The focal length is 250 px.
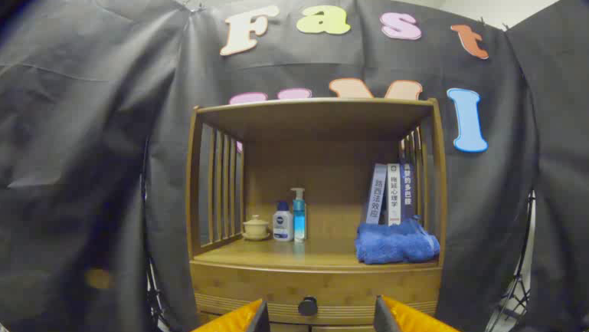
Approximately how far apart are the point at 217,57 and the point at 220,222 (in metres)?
0.768

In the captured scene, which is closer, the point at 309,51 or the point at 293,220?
the point at 293,220

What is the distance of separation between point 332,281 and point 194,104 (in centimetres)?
81.1

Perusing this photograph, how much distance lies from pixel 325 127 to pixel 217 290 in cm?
56.0

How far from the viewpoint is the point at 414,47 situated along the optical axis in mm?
897

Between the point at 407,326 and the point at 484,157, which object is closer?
the point at 407,326

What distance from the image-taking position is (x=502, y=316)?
0.703 meters

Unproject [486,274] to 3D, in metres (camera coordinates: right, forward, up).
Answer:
(0.789, 0.711, -0.481)

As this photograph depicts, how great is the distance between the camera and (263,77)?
0.916 m

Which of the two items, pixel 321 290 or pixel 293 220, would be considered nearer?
pixel 321 290

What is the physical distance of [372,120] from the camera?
64.0 cm

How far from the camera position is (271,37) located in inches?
37.17

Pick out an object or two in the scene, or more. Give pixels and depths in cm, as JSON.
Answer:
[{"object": "round dark knob", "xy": [307, 307], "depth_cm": 39.4}, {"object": "small lidded cup", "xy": [255, 228], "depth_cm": 74.4}, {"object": "folded blue towel", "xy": [397, 241], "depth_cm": 44.5}, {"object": "countertop", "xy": [279, 254], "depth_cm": 56.8}]

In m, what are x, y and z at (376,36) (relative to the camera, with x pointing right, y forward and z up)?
(0.326, 0.922, 0.670)

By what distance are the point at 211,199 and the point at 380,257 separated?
0.428 m

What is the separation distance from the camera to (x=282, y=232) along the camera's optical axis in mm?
750

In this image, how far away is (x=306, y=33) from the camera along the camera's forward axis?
93.9cm

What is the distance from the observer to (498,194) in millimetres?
743
